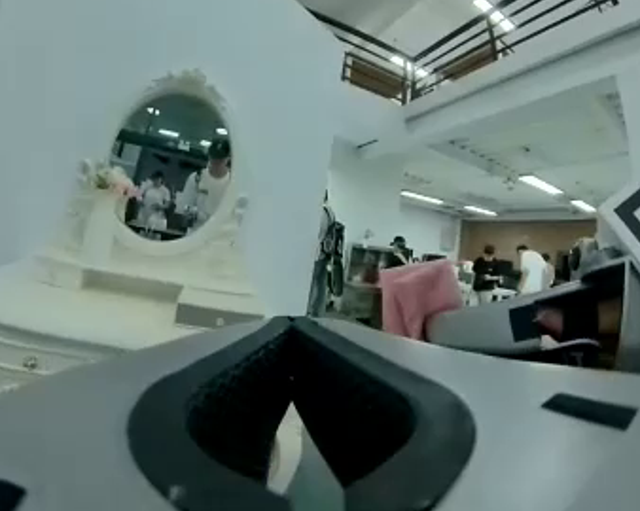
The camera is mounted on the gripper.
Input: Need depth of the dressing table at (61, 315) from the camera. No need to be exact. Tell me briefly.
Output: The dressing table at (61, 315) appears at a camera distance of 56 centimeters.
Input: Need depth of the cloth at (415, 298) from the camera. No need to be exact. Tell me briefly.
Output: The cloth at (415, 298) appears at a camera distance of 20 centimeters.
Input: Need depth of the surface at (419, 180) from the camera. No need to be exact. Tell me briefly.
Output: The surface at (419, 180) appears at a camera distance of 514 centimeters.
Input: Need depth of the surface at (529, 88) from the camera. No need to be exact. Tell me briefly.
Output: The surface at (529, 88) appears at a camera distance of 180 centimeters.
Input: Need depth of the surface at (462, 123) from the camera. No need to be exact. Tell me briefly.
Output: The surface at (462, 123) appears at a camera distance of 249 centimeters.
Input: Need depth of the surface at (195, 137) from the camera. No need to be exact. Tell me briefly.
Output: The surface at (195, 137) appears at a camera distance of 95 centimeters.
